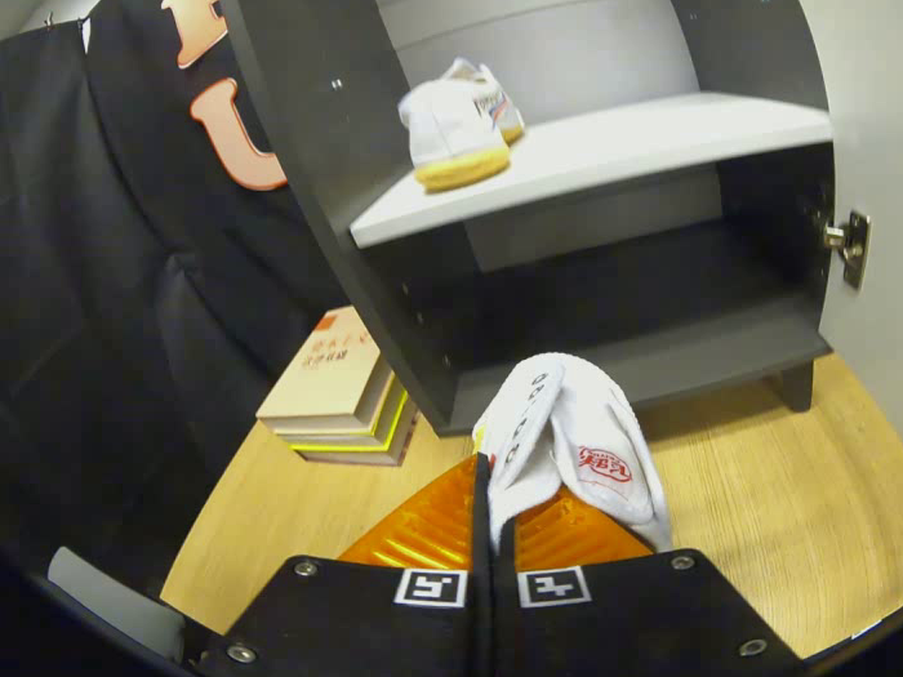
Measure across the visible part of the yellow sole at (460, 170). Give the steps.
Physical size ≈ 5.6 cm
Edges: (421, 181), (508, 158)
Apparent size = √((508 - 421)² + (181 - 158)²) = 90 px
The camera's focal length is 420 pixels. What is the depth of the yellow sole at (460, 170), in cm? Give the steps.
Depth = focal length · physical size / apparent size = 420 · 5.6 / 90 = 26.1 cm
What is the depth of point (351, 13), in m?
0.328
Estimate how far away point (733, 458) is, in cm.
31.3
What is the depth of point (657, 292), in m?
0.409
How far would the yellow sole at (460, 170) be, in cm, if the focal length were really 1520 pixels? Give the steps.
Depth = focal length · physical size / apparent size = 1520 · 5.6 / 90 = 94.6 cm
